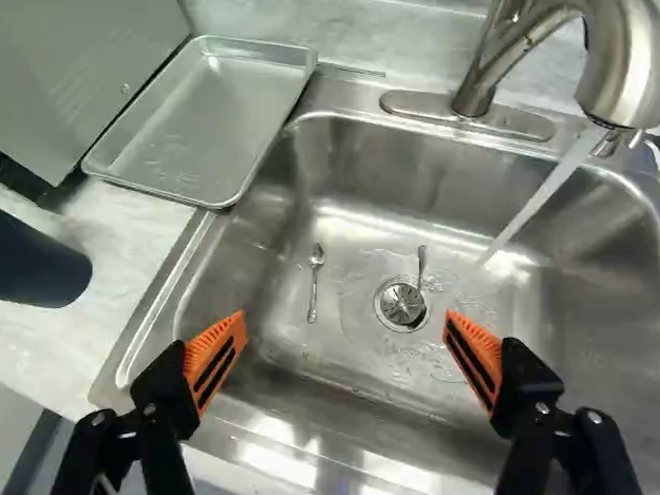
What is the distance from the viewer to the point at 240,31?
1.473 ft

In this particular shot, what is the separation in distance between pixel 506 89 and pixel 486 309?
1.208ft

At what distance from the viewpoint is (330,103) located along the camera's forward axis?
1.313 ft

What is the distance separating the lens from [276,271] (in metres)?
0.462

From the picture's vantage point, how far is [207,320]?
0.994ft

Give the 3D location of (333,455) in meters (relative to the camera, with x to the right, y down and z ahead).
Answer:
(0.003, 0.186, 0.213)

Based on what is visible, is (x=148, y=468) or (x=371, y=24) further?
(x=371, y=24)

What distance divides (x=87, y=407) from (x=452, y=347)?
0.343m

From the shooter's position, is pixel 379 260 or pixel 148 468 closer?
pixel 148 468

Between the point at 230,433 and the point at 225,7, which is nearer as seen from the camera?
the point at 230,433

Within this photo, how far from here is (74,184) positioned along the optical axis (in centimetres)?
35.7

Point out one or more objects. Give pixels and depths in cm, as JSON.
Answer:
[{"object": "shallow metal tray", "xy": [211, 119], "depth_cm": 39.6}, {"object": "sink", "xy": [343, 238], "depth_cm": 51.6}]

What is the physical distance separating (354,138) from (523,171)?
0.259m

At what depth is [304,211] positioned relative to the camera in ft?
1.679

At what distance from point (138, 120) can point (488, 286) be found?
2.114ft

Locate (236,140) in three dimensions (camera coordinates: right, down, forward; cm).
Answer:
(-13.4, -15.3, 37.2)

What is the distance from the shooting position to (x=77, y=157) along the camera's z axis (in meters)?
0.331

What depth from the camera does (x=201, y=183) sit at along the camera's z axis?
341mm
